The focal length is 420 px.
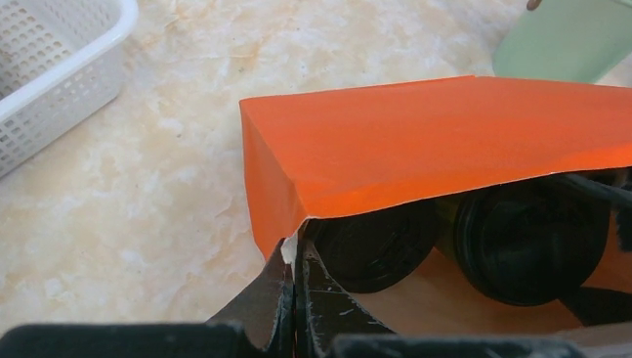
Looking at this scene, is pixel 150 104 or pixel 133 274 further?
pixel 150 104

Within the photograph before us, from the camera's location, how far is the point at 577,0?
0.38m

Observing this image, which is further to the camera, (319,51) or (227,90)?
(319,51)

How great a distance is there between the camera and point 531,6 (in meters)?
0.43

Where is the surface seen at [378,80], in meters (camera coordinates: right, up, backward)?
(0.067, 0.106, -0.466)

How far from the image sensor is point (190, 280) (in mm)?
349

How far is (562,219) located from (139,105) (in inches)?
14.76

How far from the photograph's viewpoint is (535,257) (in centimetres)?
24.2

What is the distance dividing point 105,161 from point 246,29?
0.696 feet

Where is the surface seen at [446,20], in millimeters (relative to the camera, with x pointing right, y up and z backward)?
(156, 190, -520)

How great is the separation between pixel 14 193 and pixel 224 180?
0.19 metres

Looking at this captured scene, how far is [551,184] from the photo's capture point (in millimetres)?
231

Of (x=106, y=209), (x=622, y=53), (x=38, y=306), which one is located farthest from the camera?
(x=622, y=53)

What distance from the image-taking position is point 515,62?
46.4cm

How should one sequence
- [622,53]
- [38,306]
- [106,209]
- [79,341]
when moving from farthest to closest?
1. [622,53]
2. [106,209]
3. [38,306]
4. [79,341]

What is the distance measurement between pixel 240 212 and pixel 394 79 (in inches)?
8.83

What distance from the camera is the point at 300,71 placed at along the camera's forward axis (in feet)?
1.51

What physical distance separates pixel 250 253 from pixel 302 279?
26.8cm

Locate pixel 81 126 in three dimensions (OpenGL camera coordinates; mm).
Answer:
(-228, 51, -399)

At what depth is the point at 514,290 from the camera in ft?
0.80

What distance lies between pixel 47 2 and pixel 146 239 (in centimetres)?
27.5

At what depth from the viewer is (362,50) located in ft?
1.59
